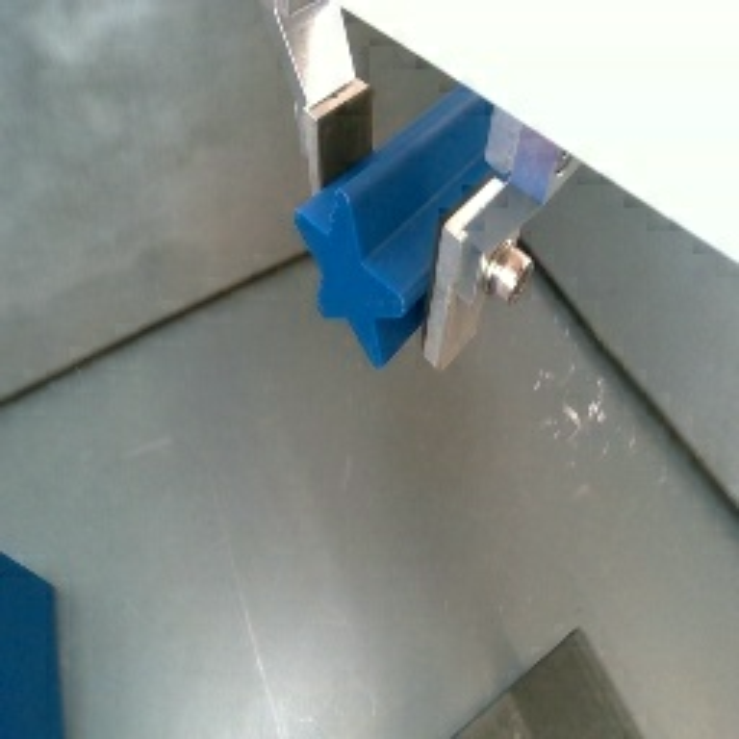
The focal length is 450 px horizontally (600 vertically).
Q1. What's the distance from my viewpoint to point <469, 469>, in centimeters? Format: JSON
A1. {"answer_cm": 26.4}

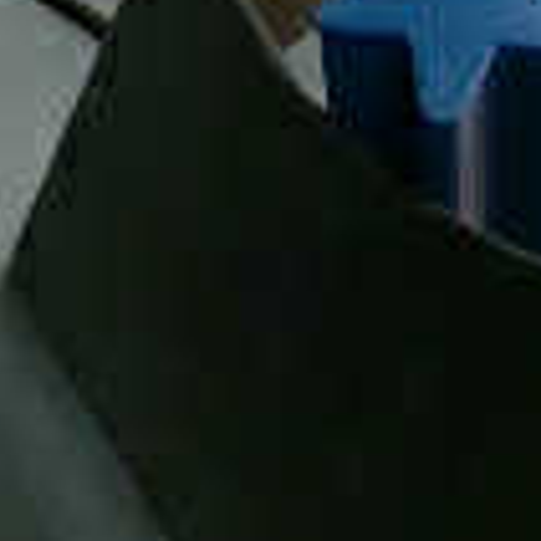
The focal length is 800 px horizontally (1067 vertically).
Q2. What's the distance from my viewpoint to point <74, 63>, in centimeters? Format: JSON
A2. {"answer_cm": 37.0}

